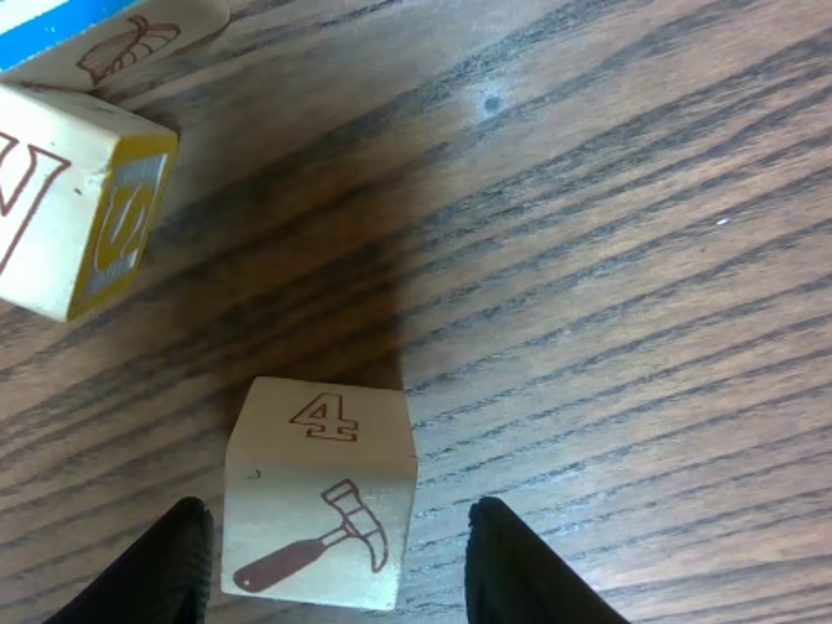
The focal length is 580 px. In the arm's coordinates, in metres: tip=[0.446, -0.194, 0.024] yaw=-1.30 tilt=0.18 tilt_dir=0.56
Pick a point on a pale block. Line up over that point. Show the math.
Pale block: at (318, 494)
Going straight down, the gripper lands at: (324, 530)
Offset right in the image: about -0.001 m
Offset up in the image: about 0.009 m
Image right, in the arm's axes = (cos(yaw), sin(yaw)) = (cos(-1.30), sin(-1.30)) = (0.267, -0.964)
Image up, in the arm's axes = (-sin(yaw), cos(yaw)) = (0.964, 0.267)
Move = offset right * image right + offset up * image up = -0.001 * (0.267, -0.964) + 0.009 * (0.964, 0.267) = (0.008, 0.003) m
Goal = tip + move = (0.446, -0.194) + (0.008, 0.003) = (0.454, -0.191) m
Length of the move = sqrt(0.008^2 + 0.003^2) = 0.009 m
Lined up to begin with (within 0.02 m)? 0.009 < 0.02, so yes
